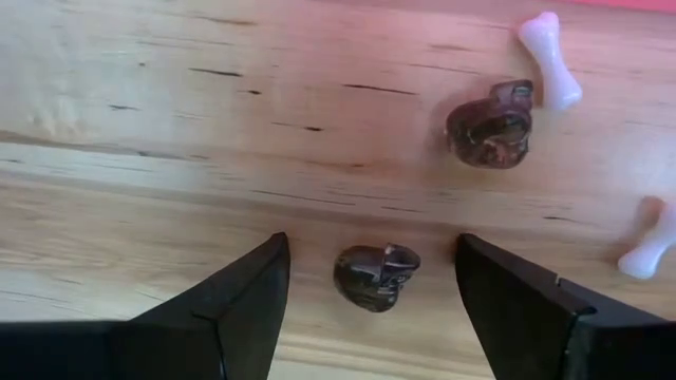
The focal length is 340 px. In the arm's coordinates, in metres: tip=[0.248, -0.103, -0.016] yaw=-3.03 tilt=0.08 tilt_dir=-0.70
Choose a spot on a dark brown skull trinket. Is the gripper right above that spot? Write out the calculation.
Dark brown skull trinket: at (375, 277)
Where the gripper would land: (377, 247)
Error right in the image ≈ -0.002 m
Error up in the image ≈ -0.005 m
Image right, in the arm's axes = (cos(yaw), sin(yaw)) = (cos(-3.03), sin(-3.03)) = (-0.994, -0.111)
Image up, in the arm's axes = (-sin(yaw), cos(yaw)) = (0.111, -0.994)
Move = error right * image right + error up * image up = -0.002 * (-0.994, -0.111) + (-0.005) * (0.111, -0.994) = (0.001, 0.005) m
New position = tip + move = (0.248, -0.103) + (0.001, 0.005) = (0.249, -0.098) m
Distance to move = sqrt(0.001^2 + 0.005^2) = 0.005 m
Lined up (within 0.02 m)? 0.005 < 0.02, so yes
